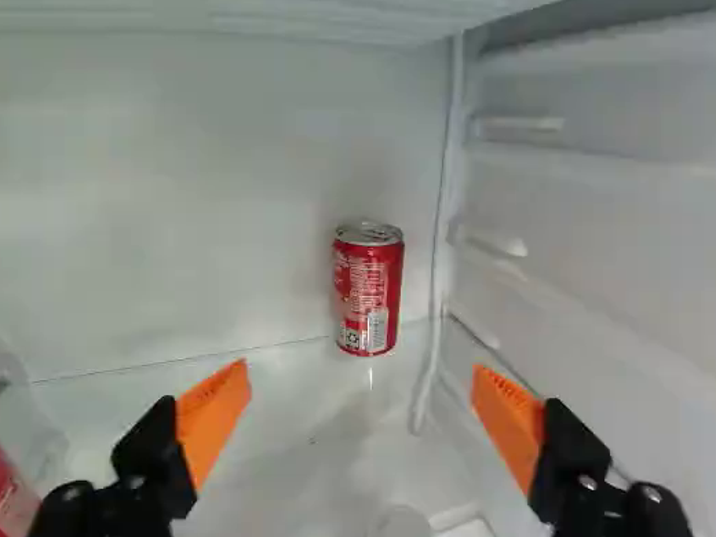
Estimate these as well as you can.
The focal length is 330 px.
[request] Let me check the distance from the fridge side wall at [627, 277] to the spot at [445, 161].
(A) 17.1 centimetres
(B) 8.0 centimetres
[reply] A
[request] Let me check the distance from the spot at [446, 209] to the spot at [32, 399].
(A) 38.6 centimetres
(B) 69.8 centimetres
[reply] A
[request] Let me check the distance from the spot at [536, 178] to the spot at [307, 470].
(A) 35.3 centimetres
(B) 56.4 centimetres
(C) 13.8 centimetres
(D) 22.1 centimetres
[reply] A
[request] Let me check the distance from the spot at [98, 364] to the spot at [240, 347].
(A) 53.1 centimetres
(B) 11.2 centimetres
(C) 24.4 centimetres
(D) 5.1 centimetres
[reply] B
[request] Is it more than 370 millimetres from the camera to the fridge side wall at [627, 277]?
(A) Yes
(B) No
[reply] B
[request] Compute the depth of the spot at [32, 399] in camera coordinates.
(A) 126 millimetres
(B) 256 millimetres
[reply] B
